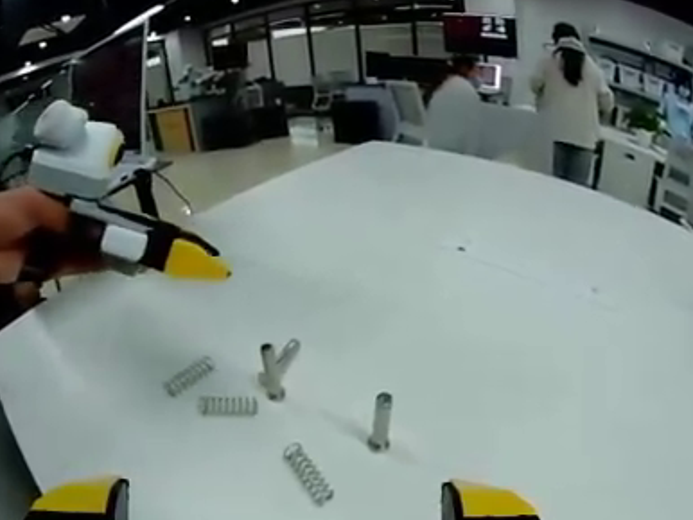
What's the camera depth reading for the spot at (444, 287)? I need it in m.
0.469
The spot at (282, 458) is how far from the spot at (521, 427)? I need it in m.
0.206
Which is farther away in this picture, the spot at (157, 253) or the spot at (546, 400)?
spot at (546, 400)
